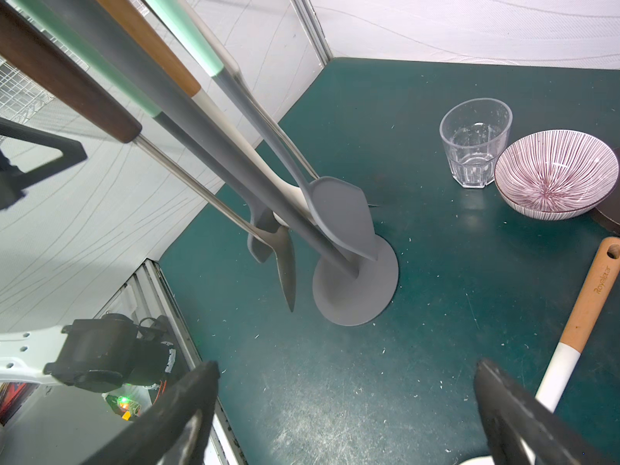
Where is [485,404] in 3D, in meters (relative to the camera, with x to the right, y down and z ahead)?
(0.059, 0.054, 0.082)

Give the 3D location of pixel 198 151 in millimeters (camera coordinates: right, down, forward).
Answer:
(-87, -61, 222)

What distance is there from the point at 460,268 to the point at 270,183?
0.26m

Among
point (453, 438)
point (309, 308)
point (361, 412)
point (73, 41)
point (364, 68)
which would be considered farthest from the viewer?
point (364, 68)

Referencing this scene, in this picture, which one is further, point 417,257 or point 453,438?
point 417,257

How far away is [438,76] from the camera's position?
52.2 cm

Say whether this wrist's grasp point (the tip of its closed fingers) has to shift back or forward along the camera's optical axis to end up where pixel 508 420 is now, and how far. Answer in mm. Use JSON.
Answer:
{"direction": "back", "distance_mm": 24}

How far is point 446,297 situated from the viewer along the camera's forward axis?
1.033ft

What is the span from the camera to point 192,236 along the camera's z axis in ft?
2.24

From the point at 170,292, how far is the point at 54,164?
1.571 ft

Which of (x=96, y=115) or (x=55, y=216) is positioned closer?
(x=96, y=115)

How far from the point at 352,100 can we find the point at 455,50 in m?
0.24

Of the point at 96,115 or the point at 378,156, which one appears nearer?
the point at 96,115

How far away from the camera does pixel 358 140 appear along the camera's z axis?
0.55m

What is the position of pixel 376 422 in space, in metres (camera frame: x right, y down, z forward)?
(0.078, 0.201, 0.293)

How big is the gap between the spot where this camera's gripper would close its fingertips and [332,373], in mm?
281

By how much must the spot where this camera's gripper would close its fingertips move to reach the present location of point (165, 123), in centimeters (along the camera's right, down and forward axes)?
(-11.4, -12.1, 10.4)

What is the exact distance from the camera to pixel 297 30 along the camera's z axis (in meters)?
0.71

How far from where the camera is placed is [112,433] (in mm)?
499

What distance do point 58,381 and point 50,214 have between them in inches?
14.27

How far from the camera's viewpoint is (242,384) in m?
0.41

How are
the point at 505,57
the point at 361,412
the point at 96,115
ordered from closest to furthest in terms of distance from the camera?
1. the point at 96,115
2. the point at 361,412
3. the point at 505,57

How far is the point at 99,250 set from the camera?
0.67 metres

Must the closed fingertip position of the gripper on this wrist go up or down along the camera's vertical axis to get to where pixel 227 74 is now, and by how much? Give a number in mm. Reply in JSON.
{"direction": "up", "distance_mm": 145}

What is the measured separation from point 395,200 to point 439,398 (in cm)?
26.9

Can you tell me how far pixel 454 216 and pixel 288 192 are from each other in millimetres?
246

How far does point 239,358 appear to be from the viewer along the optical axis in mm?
436
